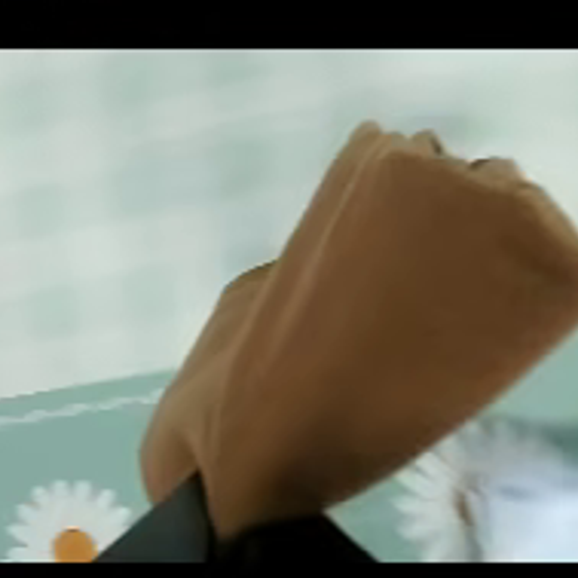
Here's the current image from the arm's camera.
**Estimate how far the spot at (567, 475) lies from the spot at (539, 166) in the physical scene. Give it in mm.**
213 millimeters

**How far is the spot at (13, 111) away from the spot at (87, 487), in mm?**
305 millimeters

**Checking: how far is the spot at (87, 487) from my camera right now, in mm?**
551 millimeters

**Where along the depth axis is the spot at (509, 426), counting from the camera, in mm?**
508 millimeters

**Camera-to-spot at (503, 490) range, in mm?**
509 millimeters

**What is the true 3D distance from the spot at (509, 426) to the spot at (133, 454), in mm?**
285 millimeters

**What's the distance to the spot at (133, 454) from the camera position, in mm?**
545 millimeters

